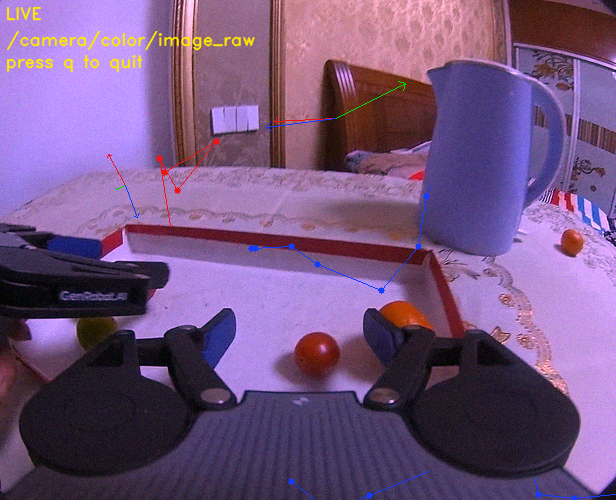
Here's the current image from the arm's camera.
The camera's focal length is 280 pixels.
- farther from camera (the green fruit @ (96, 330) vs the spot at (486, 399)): the green fruit @ (96, 330)
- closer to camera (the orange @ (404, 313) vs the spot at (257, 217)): the orange @ (404, 313)
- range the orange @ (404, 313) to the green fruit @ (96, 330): 8 inches
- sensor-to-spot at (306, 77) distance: 41 inches
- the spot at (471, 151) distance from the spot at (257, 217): 11 inches
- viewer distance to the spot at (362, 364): 7 inches
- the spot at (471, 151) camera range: 11 inches
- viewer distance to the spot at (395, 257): 9 inches
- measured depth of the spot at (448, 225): 12 inches
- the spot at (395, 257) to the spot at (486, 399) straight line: 8 inches
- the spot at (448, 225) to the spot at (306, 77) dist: 39 inches
